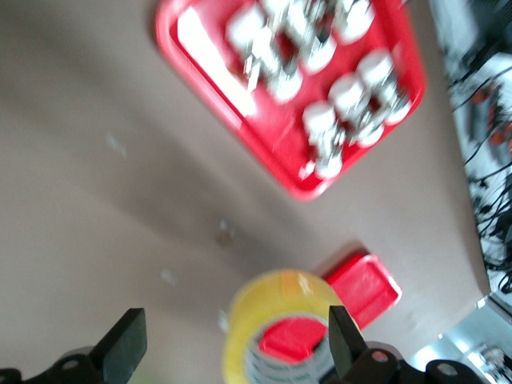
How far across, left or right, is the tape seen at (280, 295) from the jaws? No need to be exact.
Lining my fingers up with the tape seen at (280, 295) takes a sideways move of 3 centimetres right.
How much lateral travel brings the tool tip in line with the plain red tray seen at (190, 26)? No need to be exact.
To be in line with the plain red tray seen at (190, 26), the fingertips should slide 6 centimetres left.
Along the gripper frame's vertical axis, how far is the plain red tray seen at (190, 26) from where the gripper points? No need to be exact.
In the gripper's frame, the vertical correction needed to align with the plain red tray seen at (190, 26) is 23 centimetres up.
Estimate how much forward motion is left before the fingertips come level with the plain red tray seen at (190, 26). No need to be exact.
Counting only the direction the gripper points, the plain red tray seen at (190, 26) is ahead of the jaw tips by 20 centimetres.
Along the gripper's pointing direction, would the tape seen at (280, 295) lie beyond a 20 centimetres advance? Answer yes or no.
no
